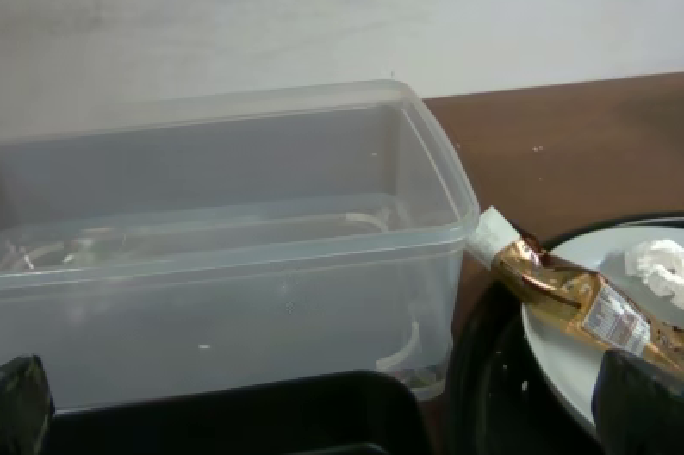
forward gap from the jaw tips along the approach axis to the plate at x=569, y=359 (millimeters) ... 150
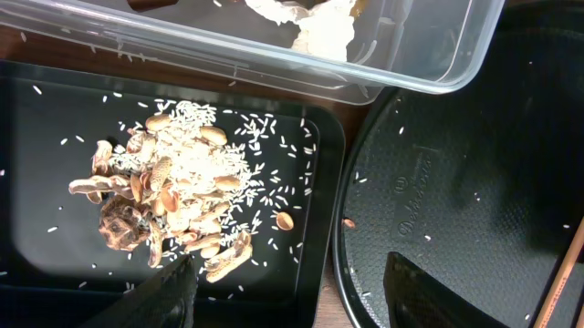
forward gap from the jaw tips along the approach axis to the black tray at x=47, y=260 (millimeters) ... 105
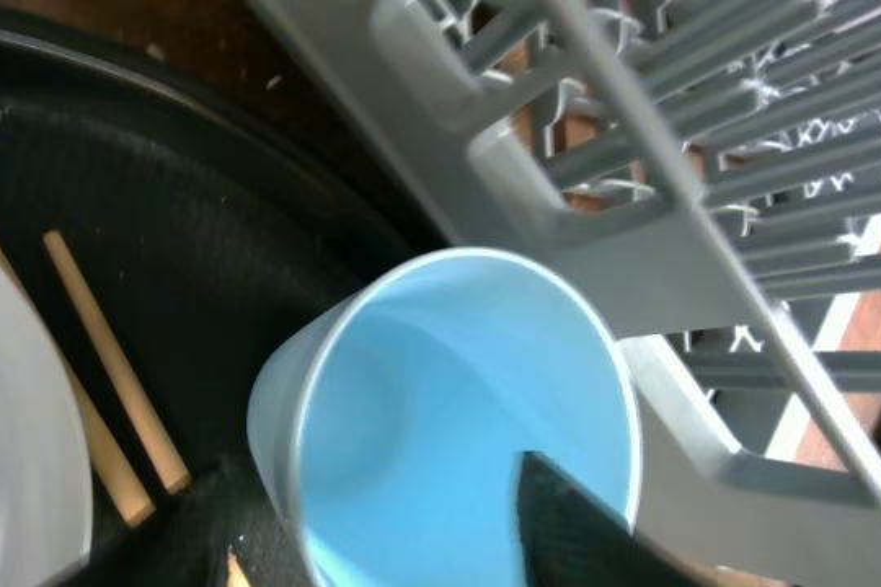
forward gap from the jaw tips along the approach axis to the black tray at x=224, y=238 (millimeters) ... 85
